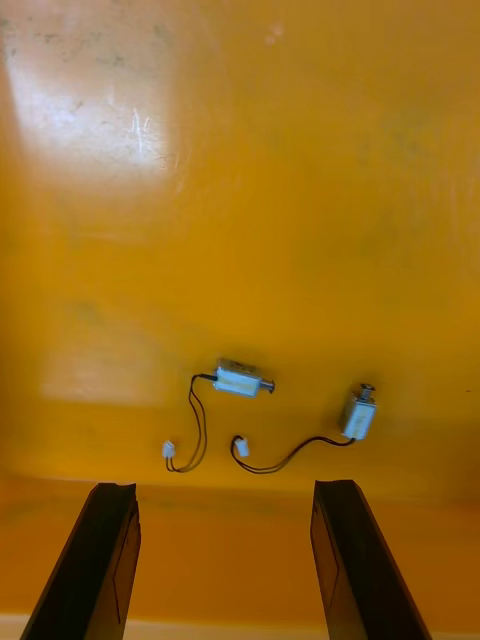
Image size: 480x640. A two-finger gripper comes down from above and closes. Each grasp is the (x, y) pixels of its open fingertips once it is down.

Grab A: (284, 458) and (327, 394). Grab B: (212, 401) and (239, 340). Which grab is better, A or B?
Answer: B

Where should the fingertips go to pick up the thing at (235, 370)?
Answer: [[232, 406], [252, 345]]

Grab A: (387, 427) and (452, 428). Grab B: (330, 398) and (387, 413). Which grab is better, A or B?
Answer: B

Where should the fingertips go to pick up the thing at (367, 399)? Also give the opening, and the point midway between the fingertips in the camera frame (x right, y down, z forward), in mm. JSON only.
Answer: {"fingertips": [[326, 400], [389, 414]], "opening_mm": 34, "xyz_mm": [63, 48, 194]}

